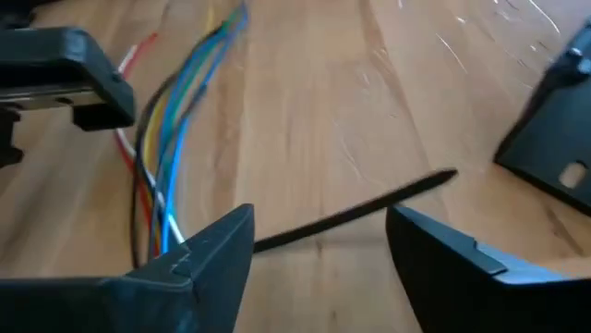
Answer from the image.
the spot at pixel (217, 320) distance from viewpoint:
0.07 metres
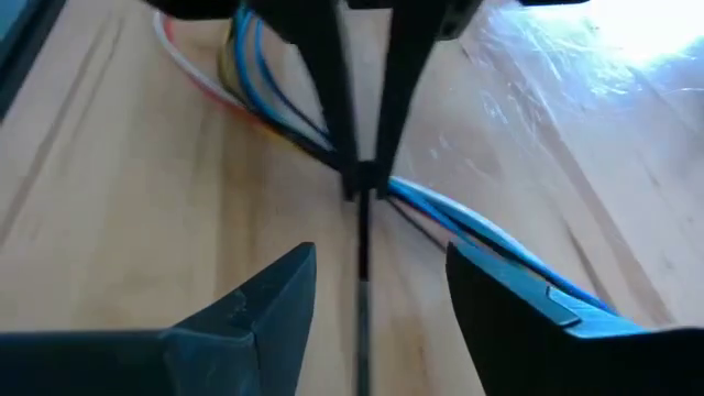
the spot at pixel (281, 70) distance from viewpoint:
0.20 metres
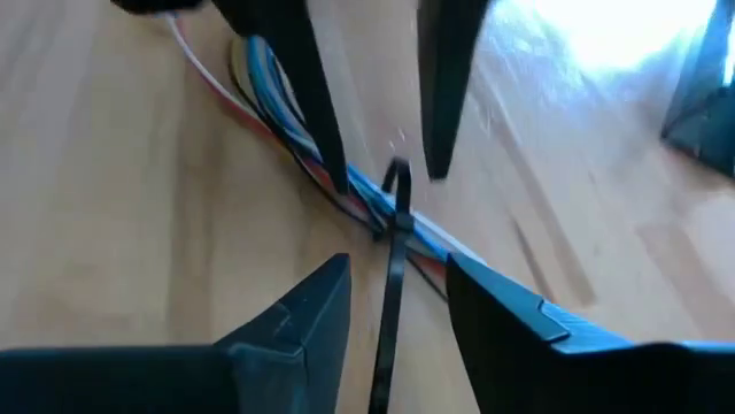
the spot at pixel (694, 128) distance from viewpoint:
0.24 metres
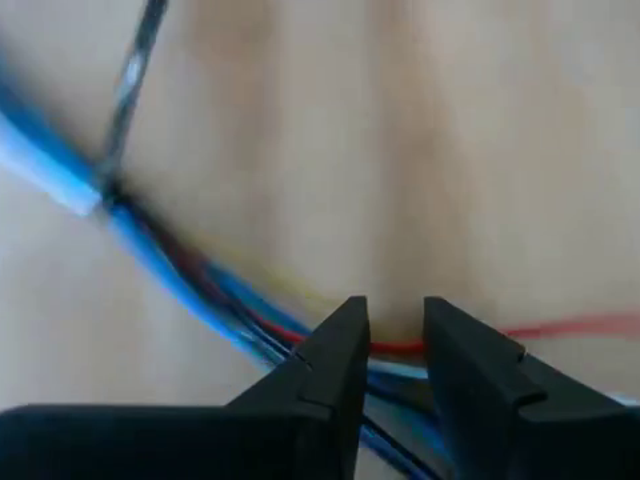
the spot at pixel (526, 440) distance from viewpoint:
0.05 metres
